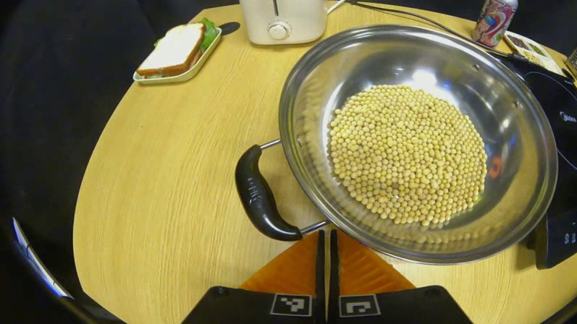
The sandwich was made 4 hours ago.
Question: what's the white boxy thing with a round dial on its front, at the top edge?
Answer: looks like a toaster

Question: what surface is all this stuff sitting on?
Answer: It's on a light wood-grain table with a curved edge.

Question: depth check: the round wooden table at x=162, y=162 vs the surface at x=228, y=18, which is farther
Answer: My answer is the surface at x=228, y=18.

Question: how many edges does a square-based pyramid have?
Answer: A square-based pyramid has eight edges.

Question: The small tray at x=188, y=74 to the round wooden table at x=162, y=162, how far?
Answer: I'd say 5.8 inches.

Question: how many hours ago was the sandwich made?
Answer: It was made 4 hours ago.

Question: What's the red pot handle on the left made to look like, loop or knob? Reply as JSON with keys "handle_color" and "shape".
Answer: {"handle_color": "black, not red", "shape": "loop"}

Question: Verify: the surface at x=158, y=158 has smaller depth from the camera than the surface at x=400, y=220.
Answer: no

